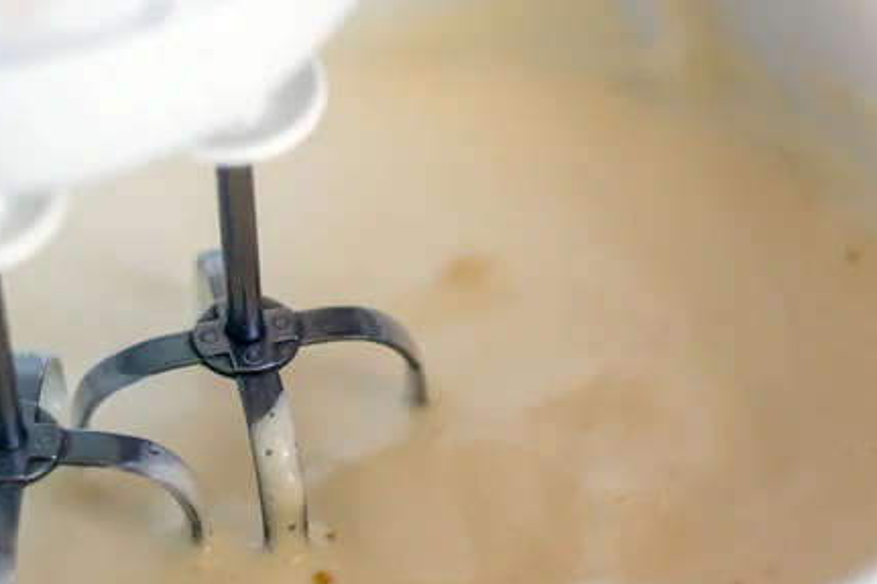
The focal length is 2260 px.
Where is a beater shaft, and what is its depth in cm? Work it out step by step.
Pixel: (241, 253)
Endpoints: (235, 167), (247, 342)
Span in pixels = sqrt((247 - 235)^2 + (342 - 167)^2) = 175 px
Actual span: about 3.0 cm
Distance = focal length * actual span / span in pixels = 2260 * 3.0 / 175 = 38.7 cm
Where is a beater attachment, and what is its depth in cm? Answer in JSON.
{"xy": [13, 458], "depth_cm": 38.4}
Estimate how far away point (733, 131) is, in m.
0.48
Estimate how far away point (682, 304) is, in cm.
44.6
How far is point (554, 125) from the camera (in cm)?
48.9
